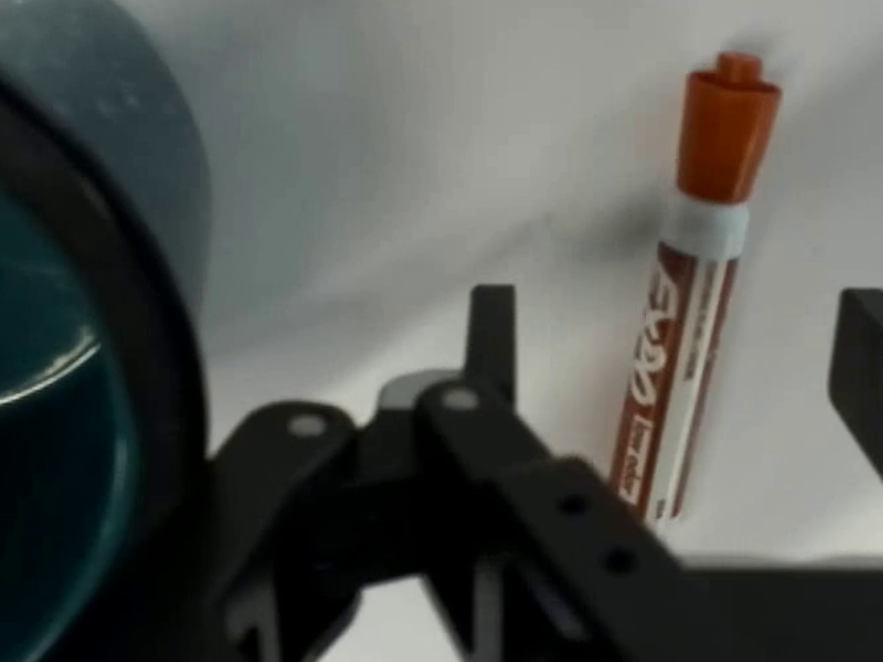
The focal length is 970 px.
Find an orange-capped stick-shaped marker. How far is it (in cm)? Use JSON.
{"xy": [695, 283], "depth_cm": 21.2}
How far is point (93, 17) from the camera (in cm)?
16.4
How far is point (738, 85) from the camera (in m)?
0.201
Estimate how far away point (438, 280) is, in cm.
21.0
